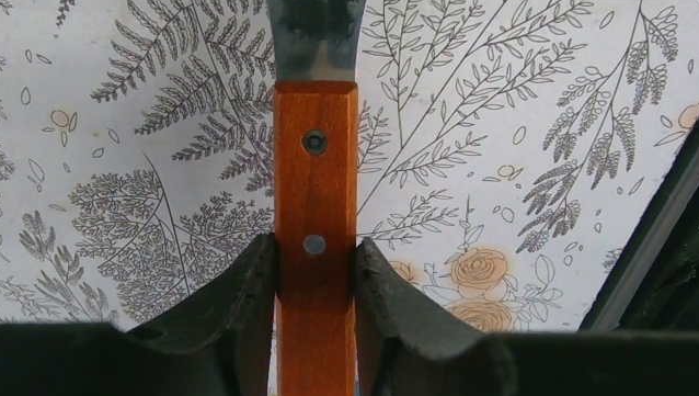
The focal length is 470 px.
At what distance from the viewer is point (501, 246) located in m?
0.22

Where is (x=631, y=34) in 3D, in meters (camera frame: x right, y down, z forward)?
(0.093, -0.054, 0.159)

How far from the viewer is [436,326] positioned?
81 mm

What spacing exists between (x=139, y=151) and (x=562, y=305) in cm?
21.4

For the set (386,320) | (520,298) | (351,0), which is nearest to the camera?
(386,320)

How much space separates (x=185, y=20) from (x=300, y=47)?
0.06 meters

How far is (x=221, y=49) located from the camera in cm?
16.2

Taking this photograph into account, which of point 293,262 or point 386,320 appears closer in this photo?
point 386,320

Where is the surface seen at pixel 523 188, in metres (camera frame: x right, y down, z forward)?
(0.071, -0.004, 0.199)

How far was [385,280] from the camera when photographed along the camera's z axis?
10.5cm

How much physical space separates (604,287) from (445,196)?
10.0 cm

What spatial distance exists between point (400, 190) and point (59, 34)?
141 millimetres

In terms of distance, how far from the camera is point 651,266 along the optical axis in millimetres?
227

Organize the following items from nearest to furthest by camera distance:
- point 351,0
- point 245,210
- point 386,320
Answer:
point 386,320
point 351,0
point 245,210

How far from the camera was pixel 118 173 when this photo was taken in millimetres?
195

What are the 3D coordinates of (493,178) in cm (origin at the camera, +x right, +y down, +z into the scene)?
(5.8, -0.8, 19.5)

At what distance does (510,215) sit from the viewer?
20.8 cm

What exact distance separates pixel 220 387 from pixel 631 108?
6.89 inches

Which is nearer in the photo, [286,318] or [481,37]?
[286,318]

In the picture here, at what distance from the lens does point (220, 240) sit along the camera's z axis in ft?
0.72

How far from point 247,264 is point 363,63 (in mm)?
88

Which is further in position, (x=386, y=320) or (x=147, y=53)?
(x=147, y=53)

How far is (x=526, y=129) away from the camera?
0.595 ft
